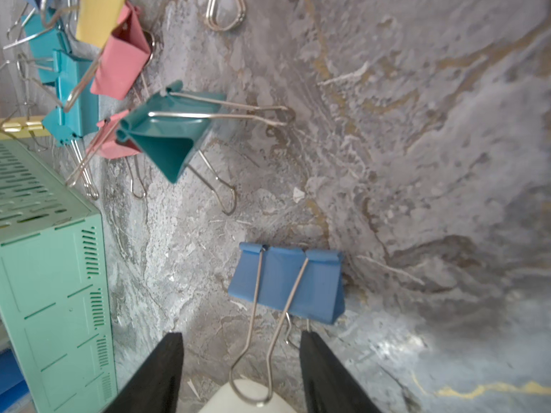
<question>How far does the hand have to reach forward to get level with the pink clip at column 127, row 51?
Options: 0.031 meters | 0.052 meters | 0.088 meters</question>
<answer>0.088 meters</answer>
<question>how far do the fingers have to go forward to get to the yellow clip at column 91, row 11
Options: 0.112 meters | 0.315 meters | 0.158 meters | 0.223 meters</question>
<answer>0.112 meters</answer>
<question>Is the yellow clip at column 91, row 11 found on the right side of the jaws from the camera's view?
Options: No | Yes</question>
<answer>No</answer>
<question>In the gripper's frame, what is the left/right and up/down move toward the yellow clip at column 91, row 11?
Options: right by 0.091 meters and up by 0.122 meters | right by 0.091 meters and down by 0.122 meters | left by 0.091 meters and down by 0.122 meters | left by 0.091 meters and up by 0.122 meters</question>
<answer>left by 0.091 meters and up by 0.122 meters</answer>
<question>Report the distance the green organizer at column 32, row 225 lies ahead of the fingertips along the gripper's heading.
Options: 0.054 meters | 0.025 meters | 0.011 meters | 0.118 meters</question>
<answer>0.118 meters</answer>
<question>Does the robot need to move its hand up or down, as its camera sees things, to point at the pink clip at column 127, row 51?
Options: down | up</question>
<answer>up</answer>
